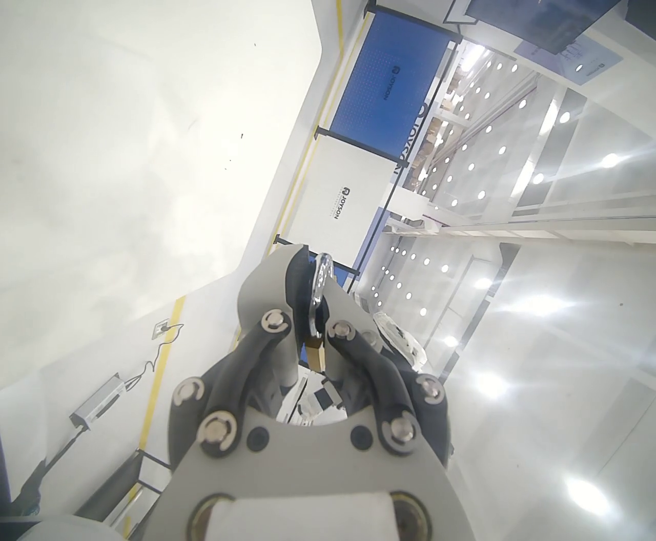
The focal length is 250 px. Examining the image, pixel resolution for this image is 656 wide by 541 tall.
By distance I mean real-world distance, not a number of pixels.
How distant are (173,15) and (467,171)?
296.72 inches

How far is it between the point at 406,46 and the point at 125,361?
3.94 meters

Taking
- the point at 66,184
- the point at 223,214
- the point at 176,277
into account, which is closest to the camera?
the point at 66,184

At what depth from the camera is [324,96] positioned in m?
2.77

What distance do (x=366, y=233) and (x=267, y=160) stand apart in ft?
8.71

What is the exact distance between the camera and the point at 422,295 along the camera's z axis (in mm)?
7065

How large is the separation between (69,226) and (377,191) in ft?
10.08

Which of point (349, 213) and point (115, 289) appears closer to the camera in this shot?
point (115, 289)

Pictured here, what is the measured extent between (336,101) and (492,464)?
213.37 inches

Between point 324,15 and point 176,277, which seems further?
point 324,15

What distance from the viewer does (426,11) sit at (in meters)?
2.41

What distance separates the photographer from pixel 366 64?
9.032ft

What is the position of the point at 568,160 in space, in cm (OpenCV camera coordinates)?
(413.0, -181.1, 374.0)

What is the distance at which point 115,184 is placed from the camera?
0.795 feet

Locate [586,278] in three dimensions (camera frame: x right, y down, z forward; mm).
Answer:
(3701, 126, 3136)

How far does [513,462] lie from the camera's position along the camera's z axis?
3.08 metres

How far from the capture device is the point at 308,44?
0.48 m

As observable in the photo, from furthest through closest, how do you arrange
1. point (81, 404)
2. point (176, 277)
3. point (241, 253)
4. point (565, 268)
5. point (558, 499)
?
1. point (565, 268)
2. point (558, 499)
3. point (81, 404)
4. point (241, 253)
5. point (176, 277)

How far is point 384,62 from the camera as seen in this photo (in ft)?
8.91

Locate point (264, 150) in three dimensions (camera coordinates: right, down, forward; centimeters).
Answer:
(-11.8, -25.7, 52.5)

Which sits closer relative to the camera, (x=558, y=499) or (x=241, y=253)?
(x=241, y=253)

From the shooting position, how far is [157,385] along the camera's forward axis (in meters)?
1.82

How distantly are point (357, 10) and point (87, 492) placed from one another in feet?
15.81
